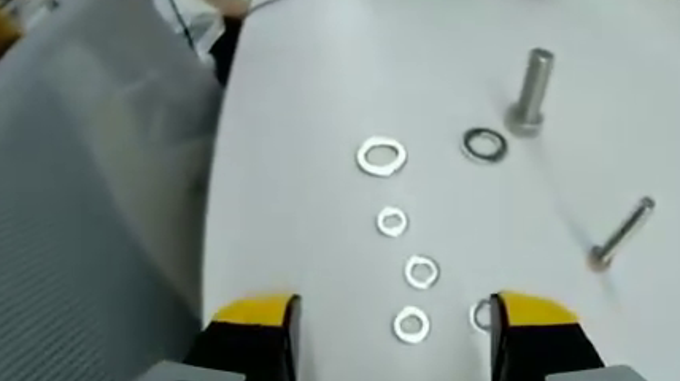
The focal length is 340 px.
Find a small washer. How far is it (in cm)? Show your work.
Pixel: (477, 134)
Opposite edges: (462, 140), (507, 150)
Size in the image = √((507 - 462)² + (150 - 140)²) = 46 px
Actual size ≈ 3.4 cm
Depth = focal length · actual size / size in the image = 340 · 3.4 / 46 = 25.1 cm
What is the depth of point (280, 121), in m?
0.266
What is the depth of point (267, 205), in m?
0.206
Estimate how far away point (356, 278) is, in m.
0.171
